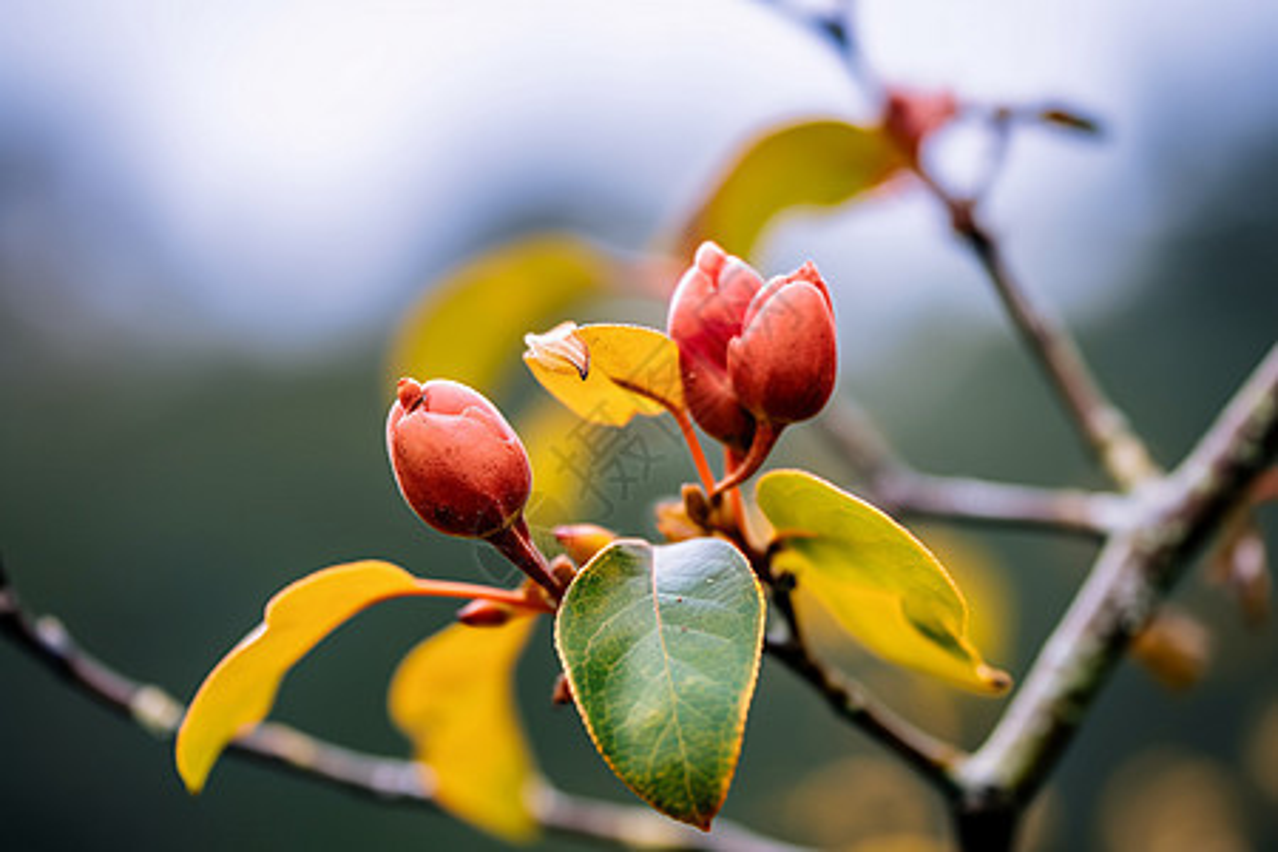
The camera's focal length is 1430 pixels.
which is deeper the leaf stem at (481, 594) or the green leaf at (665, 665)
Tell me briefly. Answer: The leaf stem sits farther back.
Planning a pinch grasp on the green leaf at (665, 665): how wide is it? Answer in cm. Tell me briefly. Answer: About 2.1 centimeters.
